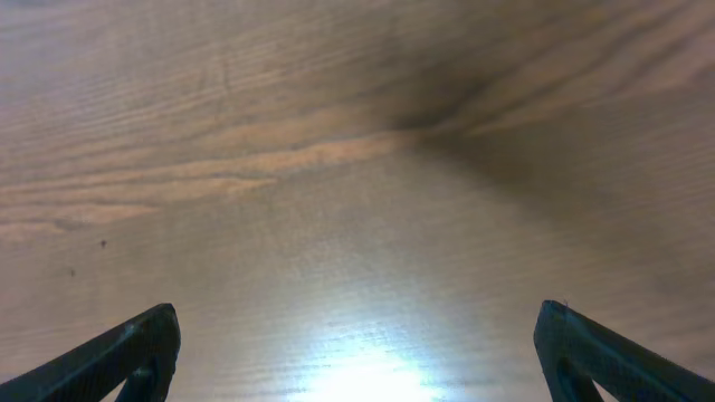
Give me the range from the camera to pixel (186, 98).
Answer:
Roughly 29.7 cm.
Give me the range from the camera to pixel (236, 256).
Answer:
Roughly 27.4 cm.
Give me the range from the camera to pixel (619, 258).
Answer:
Roughly 22.2 cm.
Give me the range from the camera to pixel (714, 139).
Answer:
Roughly 21.9 cm.
